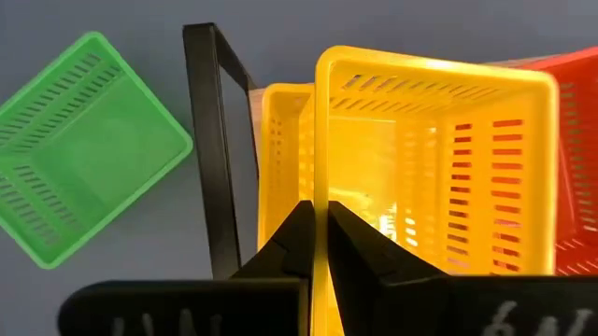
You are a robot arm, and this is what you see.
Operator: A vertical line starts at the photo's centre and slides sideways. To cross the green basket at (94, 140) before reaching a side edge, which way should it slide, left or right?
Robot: left
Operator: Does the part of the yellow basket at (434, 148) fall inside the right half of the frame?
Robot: yes
